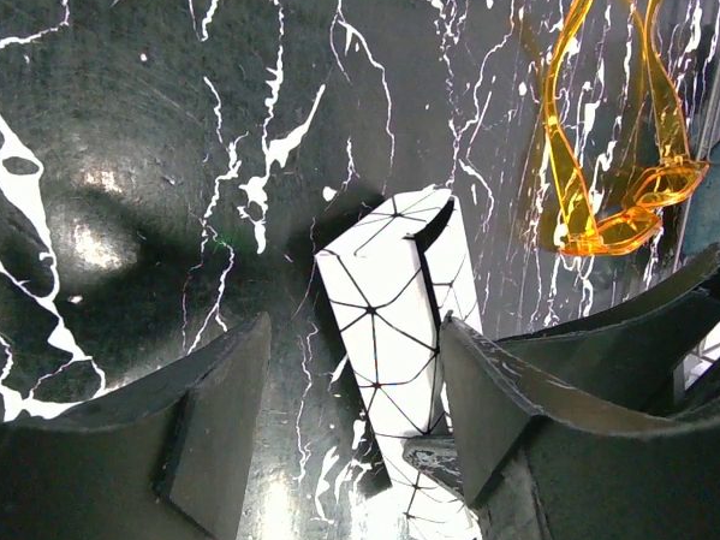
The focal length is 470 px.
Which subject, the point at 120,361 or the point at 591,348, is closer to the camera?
the point at 120,361

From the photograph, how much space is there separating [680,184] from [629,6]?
13.4cm

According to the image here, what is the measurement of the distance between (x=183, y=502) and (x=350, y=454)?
14.7 cm

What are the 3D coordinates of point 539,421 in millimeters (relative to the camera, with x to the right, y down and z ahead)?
(28, 24, 73)

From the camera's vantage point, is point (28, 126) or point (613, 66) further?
point (613, 66)

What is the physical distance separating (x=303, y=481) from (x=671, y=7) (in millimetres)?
414

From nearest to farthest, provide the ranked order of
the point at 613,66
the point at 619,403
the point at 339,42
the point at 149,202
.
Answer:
1. the point at 149,202
2. the point at 339,42
3. the point at 619,403
4. the point at 613,66

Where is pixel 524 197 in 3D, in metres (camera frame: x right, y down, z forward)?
(0.095, -0.041, 0.269)

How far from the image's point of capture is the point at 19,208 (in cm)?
11.9

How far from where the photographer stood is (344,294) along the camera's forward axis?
16.6 cm

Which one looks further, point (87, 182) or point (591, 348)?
point (591, 348)

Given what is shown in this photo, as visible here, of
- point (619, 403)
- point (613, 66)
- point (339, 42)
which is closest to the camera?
point (339, 42)

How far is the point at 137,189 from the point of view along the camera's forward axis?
13.6cm

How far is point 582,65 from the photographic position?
0.924 ft

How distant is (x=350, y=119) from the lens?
0.591 ft

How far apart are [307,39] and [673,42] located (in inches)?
13.65

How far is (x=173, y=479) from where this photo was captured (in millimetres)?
75

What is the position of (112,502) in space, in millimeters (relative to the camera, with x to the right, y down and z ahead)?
(-31, 29, 59)

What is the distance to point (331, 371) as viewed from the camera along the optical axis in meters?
0.199

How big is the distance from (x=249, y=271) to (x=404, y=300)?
0.055m

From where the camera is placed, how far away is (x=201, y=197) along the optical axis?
0.488ft

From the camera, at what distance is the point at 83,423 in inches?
2.56

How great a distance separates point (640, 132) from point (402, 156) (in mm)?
255
